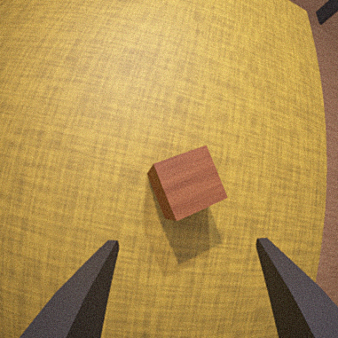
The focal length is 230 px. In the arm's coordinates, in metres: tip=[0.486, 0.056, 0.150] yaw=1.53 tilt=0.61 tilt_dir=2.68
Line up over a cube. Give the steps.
Cube: pixel (186, 183)
Going straight down, the gripper lands at: (155, 227)
Error right in the picture ≈ 0.018 m
Error up in the picture ≈ 0.036 m
Picture right, in the arm's axes = (cos(yaw), sin(yaw)) = (cos(1.53), sin(1.53)) = (0.041, 0.999)
Picture up, in the arm's axes = (-sin(yaw), cos(yaw)) = (-0.999, 0.041)
Move = error right × picture right + error up × picture up = 0.018 × (0.041, 0.999) + 0.036 × (-0.999, 0.041) = (-0.035, 0.019) m
Goal = tip + move = (0.486, 0.056) + (-0.035, 0.019) = (0.451, 0.075) m
Length of the move = √((-0.035)² + 0.019²) = 0.040 m
Lined up already (within 0.02 m)? 0.040 ≥ 0.02, so no
